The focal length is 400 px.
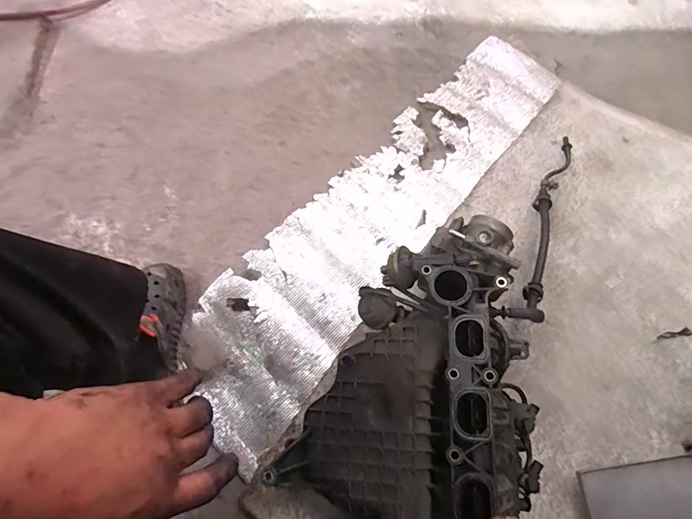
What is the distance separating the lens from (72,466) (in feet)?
0.68

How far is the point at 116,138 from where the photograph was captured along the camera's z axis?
2.840 ft

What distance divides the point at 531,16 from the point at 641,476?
0.97 m

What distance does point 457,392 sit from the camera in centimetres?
48.7

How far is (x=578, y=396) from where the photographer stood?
2.140 ft

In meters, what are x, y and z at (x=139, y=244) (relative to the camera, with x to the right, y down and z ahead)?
(-0.409, -0.028, 0.794)

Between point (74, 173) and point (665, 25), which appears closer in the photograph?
point (74, 173)

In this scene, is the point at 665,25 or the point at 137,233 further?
the point at 665,25

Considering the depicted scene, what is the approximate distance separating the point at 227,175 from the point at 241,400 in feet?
1.46

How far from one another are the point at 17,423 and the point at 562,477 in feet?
2.22

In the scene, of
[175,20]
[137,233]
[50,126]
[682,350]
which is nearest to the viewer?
[682,350]

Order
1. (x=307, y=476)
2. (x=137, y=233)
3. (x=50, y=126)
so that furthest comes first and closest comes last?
(x=50, y=126) → (x=137, y=233) → (x=307, y=476)

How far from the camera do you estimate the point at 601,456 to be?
59.8cm

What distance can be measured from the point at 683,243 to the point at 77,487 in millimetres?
887

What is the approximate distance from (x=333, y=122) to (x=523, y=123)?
402 millimetres

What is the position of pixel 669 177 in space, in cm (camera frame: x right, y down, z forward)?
(60.3, -15.1, 73.7)

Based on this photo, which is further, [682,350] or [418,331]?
[682,350]

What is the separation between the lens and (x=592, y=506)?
56.1 cm

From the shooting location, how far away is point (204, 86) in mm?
923

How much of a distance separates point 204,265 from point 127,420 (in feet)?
1.82

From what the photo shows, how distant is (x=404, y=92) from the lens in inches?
34.49

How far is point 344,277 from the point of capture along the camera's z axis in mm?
738

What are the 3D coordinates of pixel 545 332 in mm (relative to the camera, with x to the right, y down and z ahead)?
(353, 129, 693)
